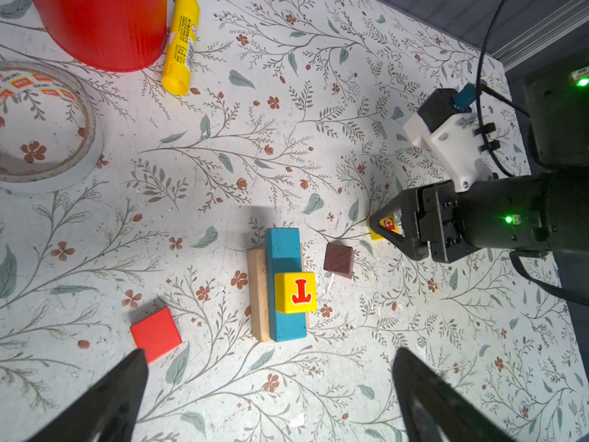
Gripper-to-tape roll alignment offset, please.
I'd say 8 inches to the left and 3 inches up.

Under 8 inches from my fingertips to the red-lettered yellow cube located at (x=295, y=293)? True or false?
True

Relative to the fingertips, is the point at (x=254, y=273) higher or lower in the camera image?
The point at (x=254, y=273) is higher in the camera image.

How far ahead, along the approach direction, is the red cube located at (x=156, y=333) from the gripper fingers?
Looks like 3 inches.

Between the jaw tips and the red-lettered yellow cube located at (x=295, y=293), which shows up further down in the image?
In the image, the jaw tips appear further down.

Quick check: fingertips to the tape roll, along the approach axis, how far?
It's 6 inches.

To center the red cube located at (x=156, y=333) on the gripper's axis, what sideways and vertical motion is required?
Aligning the claw with the red cube located at (x=156, y=333) in gripper coordinates takes 3 inches to the left and 3 inches down.

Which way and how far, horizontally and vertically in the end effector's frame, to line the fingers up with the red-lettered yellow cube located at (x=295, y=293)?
The in-plane displacement from the gripper axis to the red-lettered yellow cube located at (x=295, y=293) amounts to 1 inch to the right and 2 inches down.

